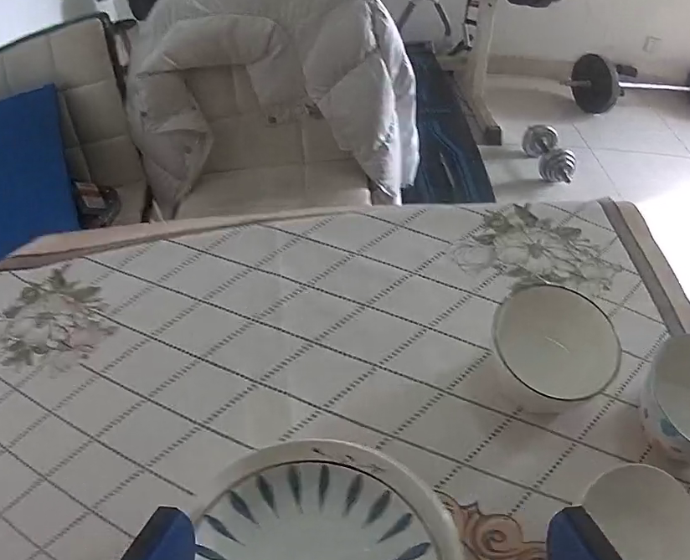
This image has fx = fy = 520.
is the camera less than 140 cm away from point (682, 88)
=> No.
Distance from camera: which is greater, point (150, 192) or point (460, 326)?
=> Point (150, 192).
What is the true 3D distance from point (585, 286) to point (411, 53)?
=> 171.5 cm.
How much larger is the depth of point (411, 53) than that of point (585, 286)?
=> 143.8 cm.
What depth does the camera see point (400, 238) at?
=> 55.4 cm.
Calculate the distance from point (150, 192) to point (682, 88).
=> 259.6 cm.
